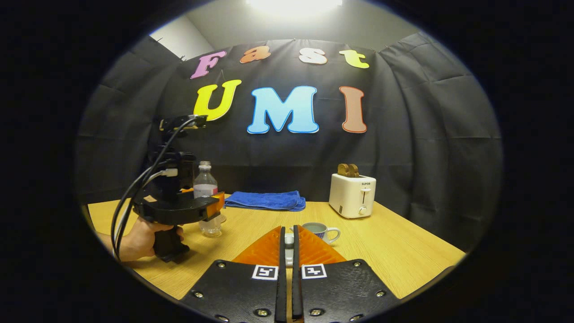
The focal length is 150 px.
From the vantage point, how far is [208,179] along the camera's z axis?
277 mm

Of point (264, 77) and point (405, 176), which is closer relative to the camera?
point (405, 176)

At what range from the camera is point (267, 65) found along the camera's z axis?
698 millimetres

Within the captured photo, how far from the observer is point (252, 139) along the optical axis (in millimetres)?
686

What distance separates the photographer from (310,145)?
26.72 inches

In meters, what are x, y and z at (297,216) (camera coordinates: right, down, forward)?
(0.038, 0.215, 0.499)

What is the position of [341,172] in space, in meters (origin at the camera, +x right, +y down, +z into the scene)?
(0.225, 0.033, 0.571)

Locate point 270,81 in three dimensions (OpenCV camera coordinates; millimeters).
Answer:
(-98, -539, 689)

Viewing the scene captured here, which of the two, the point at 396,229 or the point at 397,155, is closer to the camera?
the point at 396,229

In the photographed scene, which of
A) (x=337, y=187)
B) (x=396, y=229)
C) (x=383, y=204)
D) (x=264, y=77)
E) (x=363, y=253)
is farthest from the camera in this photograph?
(x=264, y=77)

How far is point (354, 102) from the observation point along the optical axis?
2.200 feet

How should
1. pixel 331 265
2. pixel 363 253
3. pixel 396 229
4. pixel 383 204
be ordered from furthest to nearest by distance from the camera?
1. pixel 383 204
2. pixel 396 229
3. pixel 363 253
4. pixel 331 265

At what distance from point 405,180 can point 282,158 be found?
663mm

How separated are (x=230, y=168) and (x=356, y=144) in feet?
2.19

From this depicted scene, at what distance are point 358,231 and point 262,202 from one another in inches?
15.35

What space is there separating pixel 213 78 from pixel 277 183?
86.7 cm

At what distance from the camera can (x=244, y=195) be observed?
63.9 cm

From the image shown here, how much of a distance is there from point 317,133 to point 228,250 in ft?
2.11

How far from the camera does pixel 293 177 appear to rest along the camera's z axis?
69.1 centimetres

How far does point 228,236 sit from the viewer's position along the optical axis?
0.32 meters

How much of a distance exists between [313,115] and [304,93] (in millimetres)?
156

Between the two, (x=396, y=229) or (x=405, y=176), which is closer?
(x=396, y=229)

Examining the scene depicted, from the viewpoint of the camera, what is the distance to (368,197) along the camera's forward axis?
1.415ft
